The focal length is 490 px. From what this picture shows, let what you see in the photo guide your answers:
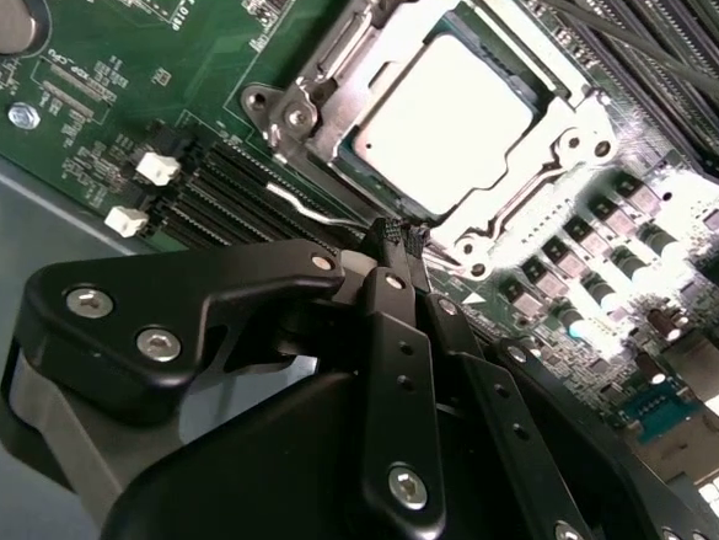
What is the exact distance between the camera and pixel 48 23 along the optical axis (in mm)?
131

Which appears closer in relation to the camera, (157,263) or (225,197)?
(157,263)

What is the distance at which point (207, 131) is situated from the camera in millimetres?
147

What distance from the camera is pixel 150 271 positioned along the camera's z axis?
8.6cm

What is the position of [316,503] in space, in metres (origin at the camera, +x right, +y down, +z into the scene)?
(-0.006, 0.031, 0.065)

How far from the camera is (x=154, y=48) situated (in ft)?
0.45

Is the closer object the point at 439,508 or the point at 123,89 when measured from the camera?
the point at 439,508

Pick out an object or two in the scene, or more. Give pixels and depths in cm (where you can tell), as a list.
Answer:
- socket [331,165]: 15.1 cm
- thin wire lever [301,208]
- green board [149,68]: 13.9 cm
- chip [454,115]: 14.2 cm

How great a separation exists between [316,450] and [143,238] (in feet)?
0.39

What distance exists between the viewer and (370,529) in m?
0.06

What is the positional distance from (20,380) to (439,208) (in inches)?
4.69

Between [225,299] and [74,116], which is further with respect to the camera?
[74,116]

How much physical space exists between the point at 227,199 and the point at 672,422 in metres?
0.20

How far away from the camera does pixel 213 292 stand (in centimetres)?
8.9

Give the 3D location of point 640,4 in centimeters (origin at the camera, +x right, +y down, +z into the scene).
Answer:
(7.8, -7.3, 13.4)

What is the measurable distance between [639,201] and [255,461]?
0.488 feet

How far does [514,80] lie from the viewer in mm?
142

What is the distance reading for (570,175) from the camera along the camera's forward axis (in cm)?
16.0
